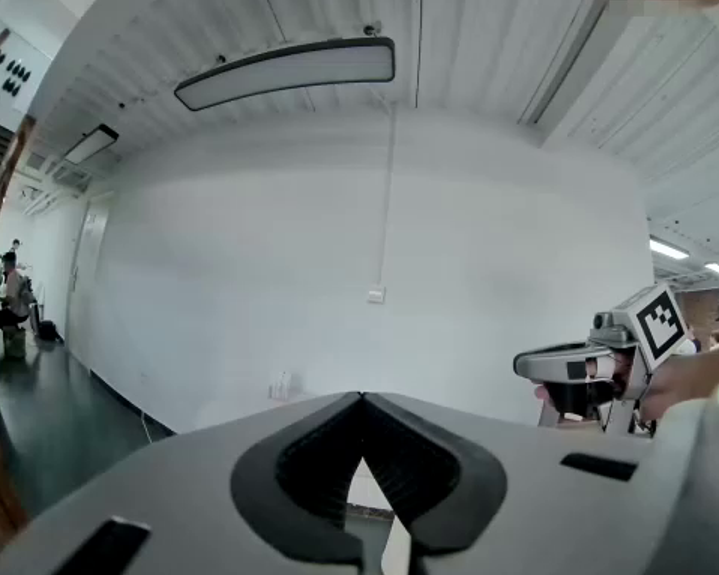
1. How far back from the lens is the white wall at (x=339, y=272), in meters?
1.231 meters
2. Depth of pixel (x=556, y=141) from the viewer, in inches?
40.3 inches
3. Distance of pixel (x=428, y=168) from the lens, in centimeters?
121.0 centimeters
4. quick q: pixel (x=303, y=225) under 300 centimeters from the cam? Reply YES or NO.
YES
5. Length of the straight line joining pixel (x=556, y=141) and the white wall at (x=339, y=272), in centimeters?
164.9 centimeters
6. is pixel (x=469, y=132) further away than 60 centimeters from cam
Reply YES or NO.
YES
